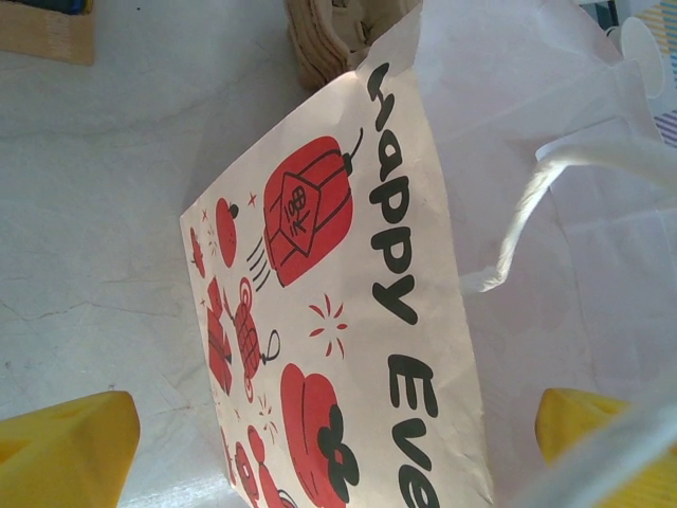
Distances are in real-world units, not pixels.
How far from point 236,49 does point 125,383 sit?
0.285 m

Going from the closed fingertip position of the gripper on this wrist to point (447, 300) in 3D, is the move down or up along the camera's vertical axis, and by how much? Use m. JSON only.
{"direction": "up", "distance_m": 0.025}

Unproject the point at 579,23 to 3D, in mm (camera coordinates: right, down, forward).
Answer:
(83, -78, 138)

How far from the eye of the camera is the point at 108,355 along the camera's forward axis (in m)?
0.283

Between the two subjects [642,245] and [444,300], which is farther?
[642,245]

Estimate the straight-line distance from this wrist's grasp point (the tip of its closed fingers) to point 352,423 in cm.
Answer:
3.8

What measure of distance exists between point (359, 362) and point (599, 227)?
0.417 ft

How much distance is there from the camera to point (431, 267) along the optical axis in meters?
0.096

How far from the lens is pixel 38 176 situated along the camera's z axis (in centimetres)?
27.6

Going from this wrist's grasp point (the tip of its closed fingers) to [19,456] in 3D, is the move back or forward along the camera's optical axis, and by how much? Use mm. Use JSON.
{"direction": "back", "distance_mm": 29}

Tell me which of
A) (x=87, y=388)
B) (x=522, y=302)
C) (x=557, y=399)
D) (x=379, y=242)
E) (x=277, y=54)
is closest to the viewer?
(x=557, y=399)

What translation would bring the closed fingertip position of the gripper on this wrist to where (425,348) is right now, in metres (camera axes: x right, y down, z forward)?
(0.021, -0.013, 0.005)

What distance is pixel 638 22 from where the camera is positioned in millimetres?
438

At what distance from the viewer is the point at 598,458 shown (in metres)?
0.073

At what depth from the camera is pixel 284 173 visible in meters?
0.161

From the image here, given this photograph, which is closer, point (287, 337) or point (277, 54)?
point (287, 337)

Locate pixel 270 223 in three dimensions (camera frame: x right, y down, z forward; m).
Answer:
(-0.026, -0.013, 0.173)

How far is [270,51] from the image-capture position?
0.377m

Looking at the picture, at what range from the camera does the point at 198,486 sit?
0.301 meters

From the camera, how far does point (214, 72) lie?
347mm

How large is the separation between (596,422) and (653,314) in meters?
0.128

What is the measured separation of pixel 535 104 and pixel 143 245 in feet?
0.869

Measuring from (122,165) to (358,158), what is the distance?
24.5 centimetres

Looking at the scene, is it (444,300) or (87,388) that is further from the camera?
(87,388)

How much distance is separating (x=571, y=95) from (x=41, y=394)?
33.4 centimetres

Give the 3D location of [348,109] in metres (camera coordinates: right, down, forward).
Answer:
(0.005, -0.044, 0.126)

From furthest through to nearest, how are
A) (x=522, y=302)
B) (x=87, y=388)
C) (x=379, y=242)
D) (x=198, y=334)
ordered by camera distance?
(x=198, y=334), (x=87, y=388), (x=522, y=302), (x=379, y=242)
